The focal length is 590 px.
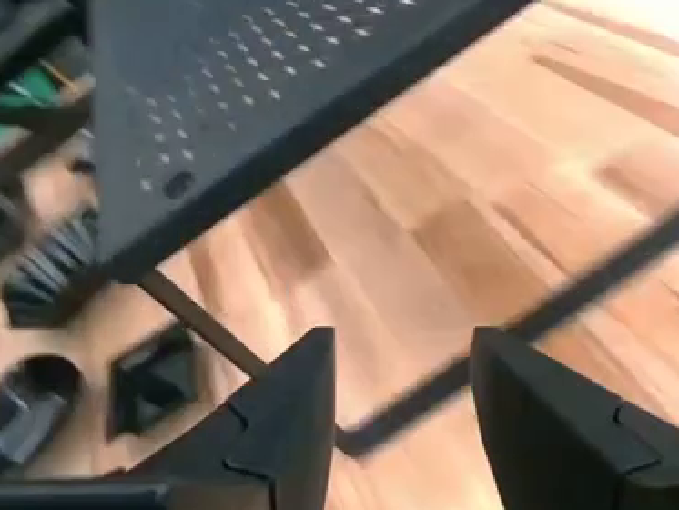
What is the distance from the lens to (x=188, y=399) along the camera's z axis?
12.74 inches

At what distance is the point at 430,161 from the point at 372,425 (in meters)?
0.170

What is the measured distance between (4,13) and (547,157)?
3.424 feet

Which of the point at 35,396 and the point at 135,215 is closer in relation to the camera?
the point at 135,215

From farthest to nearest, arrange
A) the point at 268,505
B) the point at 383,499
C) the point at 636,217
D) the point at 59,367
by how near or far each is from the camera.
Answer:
1. the point at 59,367
2. the point at 636,217
3. the point at 383,499
4. the point at 268,505

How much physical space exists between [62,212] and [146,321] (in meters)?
0.242

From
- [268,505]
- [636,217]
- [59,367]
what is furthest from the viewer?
[59,367]

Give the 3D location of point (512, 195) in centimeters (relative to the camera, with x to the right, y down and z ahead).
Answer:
(9.2, -3.2, 31.1)

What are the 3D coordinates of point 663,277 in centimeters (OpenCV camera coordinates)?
(13.6, 1.0, 24.3)

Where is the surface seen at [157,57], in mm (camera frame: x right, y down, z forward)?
(-76, -82, 246)

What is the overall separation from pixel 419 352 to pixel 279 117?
0.153 metres

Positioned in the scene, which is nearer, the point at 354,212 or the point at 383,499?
the point at 383,499

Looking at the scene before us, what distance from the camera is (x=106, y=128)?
0.729 ft

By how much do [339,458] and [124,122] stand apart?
166 millimetres

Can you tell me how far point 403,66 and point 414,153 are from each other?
21.8 cm

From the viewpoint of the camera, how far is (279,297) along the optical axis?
13.79 inches

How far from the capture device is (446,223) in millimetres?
322

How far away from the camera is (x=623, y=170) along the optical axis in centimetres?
28.6

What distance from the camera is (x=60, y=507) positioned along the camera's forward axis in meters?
0.035

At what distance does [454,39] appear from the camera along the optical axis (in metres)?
0.158

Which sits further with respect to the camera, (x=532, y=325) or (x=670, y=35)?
(x=670, y=35)

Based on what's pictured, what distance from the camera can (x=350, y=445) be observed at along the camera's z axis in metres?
0.265

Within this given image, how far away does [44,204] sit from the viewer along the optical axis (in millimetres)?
609
